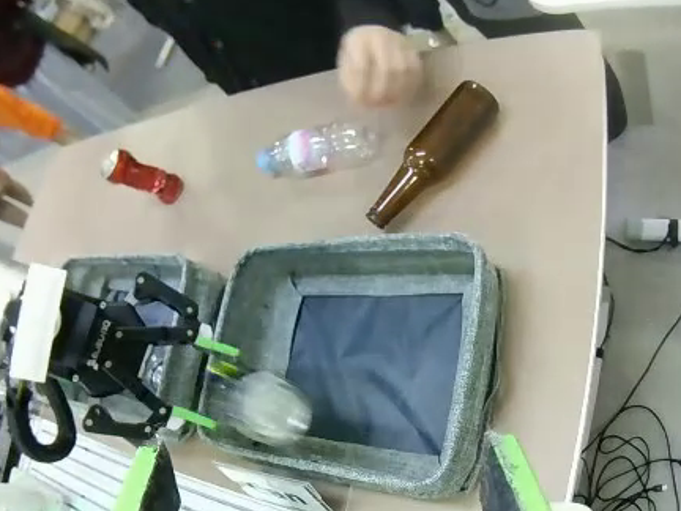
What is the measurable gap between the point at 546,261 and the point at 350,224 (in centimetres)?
24.4

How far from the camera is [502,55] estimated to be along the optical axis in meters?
0.679

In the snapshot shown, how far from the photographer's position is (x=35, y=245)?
1.128 metres

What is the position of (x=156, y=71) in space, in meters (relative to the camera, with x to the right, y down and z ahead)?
(-1.045, -1.079, 3.091)

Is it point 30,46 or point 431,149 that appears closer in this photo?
point 431,149

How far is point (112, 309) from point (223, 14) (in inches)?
23.86

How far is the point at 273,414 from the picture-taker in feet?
1.825

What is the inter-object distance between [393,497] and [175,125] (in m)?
0.761

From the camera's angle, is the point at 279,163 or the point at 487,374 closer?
the point at 487,374

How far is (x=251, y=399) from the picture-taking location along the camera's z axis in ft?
1.854

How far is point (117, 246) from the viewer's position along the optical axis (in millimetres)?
937

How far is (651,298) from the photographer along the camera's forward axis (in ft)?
4.227

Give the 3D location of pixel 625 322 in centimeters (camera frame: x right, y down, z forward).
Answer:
(71.1, 15.4, 130.3)

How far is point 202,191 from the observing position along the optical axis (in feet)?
2.856

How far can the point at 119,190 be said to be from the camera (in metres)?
1.016

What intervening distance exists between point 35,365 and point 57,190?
967 mm

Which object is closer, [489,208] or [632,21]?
[489,208]

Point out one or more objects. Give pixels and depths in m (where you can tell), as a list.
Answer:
- brown glass bottle (434, 152)
- red can (142, 175): 0.851 m
- clear plastic bottle (312, 152)
